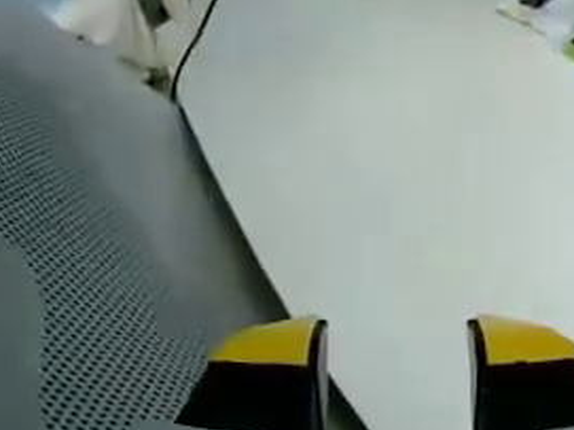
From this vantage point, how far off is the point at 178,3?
1713 millimetres

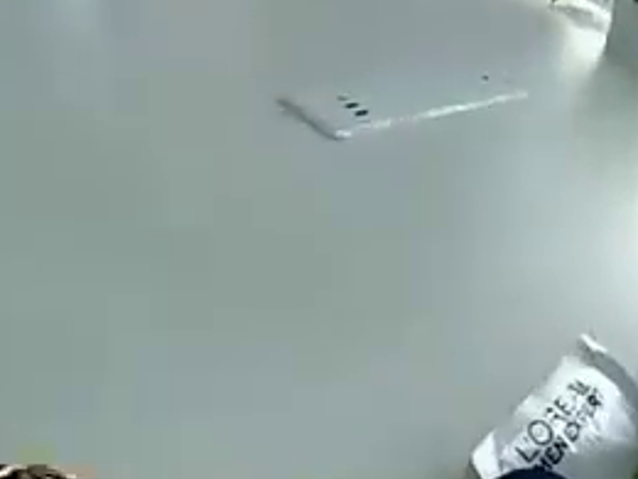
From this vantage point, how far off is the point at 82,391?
151 millimetres

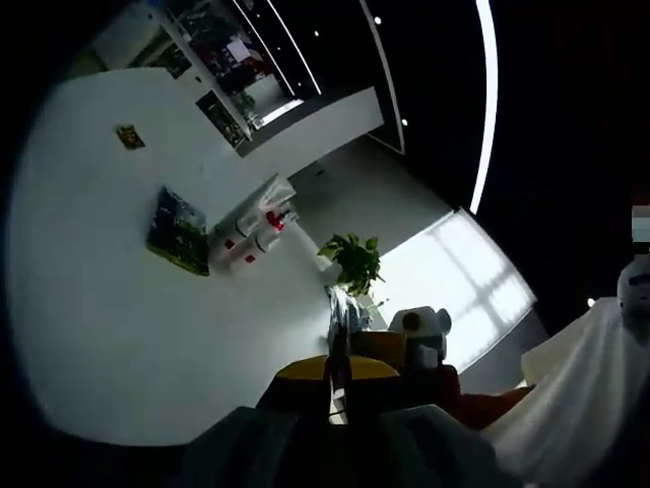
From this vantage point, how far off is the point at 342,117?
2421 millimetres

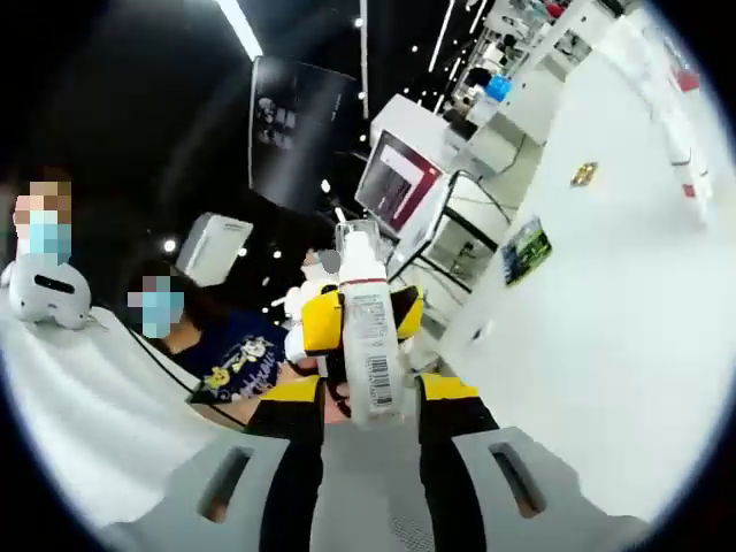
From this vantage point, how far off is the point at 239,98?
1667 millimetres

